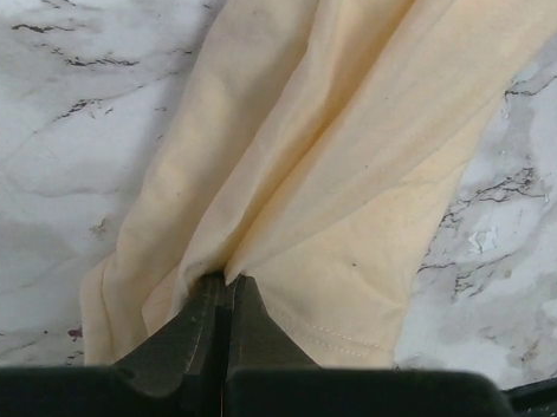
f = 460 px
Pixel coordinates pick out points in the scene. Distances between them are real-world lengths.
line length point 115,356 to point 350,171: 89 millimetres.
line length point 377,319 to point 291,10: 106 millimetres.
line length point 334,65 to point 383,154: 32 millimetres.
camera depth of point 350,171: 138 millimetres.
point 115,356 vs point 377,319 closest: Point 115,356.
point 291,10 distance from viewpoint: 121 millimetres.
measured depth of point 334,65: 124 millimetres.
